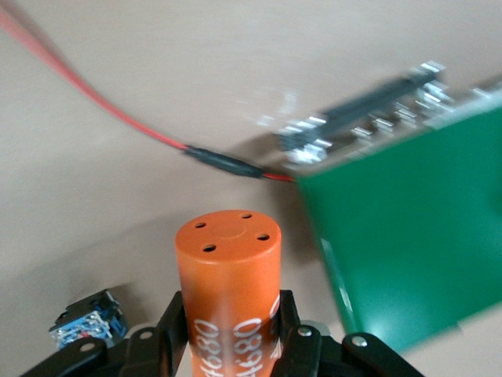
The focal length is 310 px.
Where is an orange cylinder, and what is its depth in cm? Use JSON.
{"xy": [227, 249], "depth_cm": 11.7}
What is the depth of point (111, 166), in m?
0.210
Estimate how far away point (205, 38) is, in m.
0.199
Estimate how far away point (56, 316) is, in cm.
23.2
